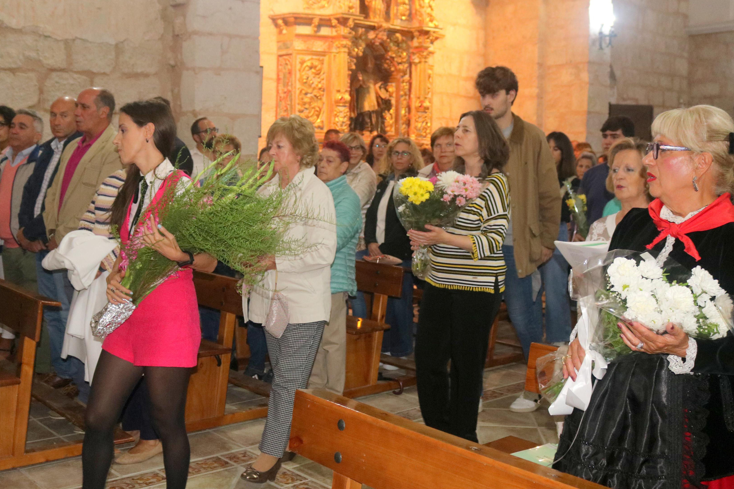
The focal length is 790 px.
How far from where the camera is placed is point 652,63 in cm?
1355

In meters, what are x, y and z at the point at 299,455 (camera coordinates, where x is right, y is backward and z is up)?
(-0.36, -4.15, -1.11)

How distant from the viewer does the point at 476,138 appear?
3.76m

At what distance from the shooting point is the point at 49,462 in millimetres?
3838

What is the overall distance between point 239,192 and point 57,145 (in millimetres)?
3092

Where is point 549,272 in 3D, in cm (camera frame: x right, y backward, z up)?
(130, -565, -20)

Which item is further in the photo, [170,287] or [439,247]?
[439,247]

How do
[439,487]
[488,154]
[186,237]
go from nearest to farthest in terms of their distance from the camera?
[439,487] < [186,237] < [488,154]

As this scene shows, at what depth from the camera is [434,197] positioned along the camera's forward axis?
3674mm

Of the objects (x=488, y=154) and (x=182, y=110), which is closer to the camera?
(x=488, y=154)

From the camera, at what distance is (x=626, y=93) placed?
13049 mm

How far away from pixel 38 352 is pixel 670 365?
4.37 m

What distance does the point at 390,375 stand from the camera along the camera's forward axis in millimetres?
5728

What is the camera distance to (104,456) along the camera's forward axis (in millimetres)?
2686

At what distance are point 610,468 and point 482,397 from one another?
327 centimetres

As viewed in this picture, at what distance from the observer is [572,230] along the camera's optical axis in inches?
317

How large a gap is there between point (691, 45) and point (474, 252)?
1244cm

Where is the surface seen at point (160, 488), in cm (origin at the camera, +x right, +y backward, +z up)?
(-93, -352, -110)

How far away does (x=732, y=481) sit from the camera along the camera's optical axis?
208 centimetres

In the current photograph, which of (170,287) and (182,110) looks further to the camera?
(182,110)

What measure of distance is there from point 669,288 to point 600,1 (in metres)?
10.2

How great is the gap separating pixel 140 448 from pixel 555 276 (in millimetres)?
3132

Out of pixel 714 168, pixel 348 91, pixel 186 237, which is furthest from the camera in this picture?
pixel 348 91
